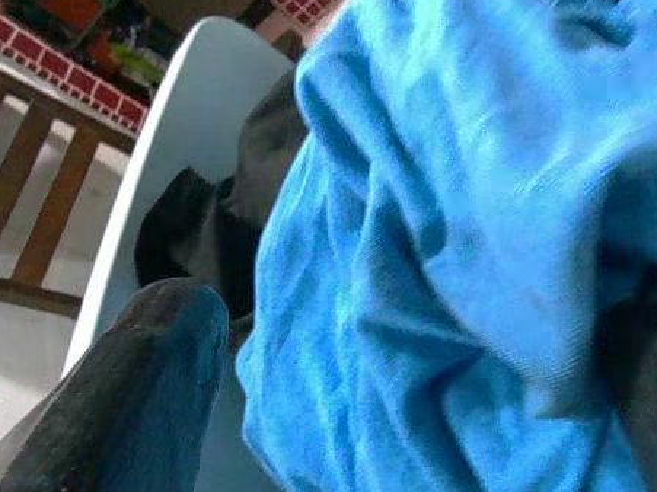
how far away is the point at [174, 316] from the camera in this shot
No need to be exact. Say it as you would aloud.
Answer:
Eighty-five millimetres
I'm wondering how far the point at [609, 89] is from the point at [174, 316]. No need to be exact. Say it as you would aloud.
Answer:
Seventy-three millimetres
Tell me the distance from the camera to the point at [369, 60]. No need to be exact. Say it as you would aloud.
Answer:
One hundred fifty-six millimetres
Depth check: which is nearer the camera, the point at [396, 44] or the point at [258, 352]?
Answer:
The point at [396, 44]
